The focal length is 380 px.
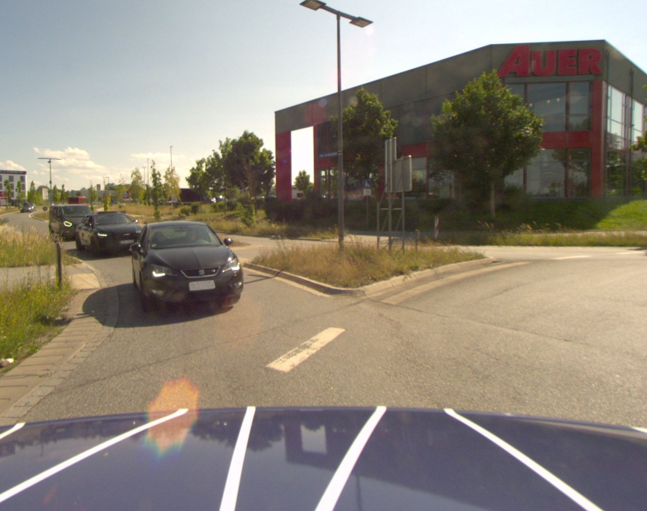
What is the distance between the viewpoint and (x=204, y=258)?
20.2ft

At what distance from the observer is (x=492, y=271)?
10798mm

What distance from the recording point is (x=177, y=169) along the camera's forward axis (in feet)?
160

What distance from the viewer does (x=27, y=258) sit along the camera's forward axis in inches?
411

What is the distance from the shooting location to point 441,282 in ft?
30.0

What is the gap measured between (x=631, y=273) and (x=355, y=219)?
19.1 metres

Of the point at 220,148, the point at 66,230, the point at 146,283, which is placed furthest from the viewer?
the point at 220,148

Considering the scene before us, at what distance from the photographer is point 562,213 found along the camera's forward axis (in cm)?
2452

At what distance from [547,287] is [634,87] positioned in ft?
116

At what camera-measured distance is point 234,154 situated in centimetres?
3483

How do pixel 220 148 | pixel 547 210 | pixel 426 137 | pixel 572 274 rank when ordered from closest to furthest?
1. pixel 572 274
2. pixel 547 210
3. pixel 426 137
4. pixel 220 148

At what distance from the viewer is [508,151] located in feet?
67.4

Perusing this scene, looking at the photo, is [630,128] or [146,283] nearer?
[146,283]

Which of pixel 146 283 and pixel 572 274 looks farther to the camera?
pixel 572 274

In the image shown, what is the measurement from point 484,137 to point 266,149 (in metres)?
20.9

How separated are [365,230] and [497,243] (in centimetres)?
921

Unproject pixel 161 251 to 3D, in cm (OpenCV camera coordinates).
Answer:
(-333, -7, 740)

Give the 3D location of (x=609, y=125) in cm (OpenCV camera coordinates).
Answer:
(1883, -899, 2954)

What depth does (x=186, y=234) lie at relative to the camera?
23.0 ft

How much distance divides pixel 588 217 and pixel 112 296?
24.5 m

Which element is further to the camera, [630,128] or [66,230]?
[630,128]

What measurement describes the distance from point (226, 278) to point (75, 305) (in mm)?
3472

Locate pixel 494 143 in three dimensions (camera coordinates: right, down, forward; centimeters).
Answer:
(868, -597, 2184)
